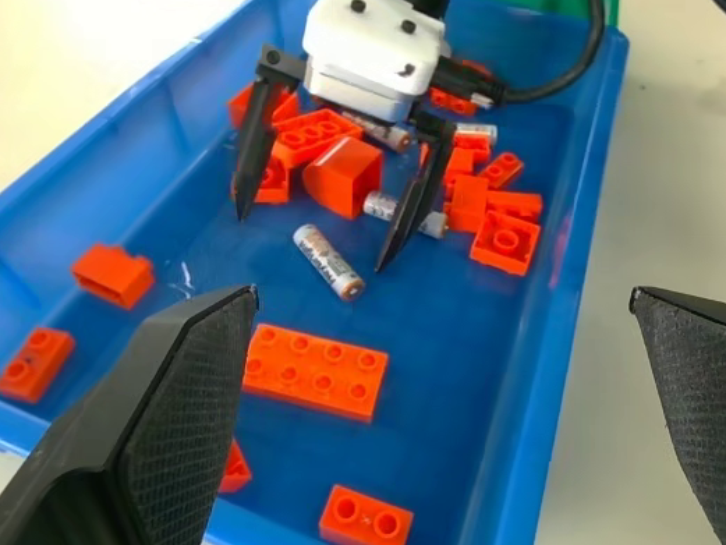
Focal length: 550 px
| distance to the point at (28,381) minus distance to the point at (20,431) | 5 centimeters |
| the point at (20,431) to the point at (70,296) straight line | 10 centimeters |
| estimated depth of the point at (247,452) | 22 centimeters |
| the point at (70,296) depth from viewpoint | 26 centimeters |
| nearer of the point at (481,496) and the point at (363,322) | the point at (481,496) |
| the point at (266,162) z distance from camera | 27 centimeters |
| 3D distance between the point at (28,381) and the point at (363,322) | 14 centimeters |
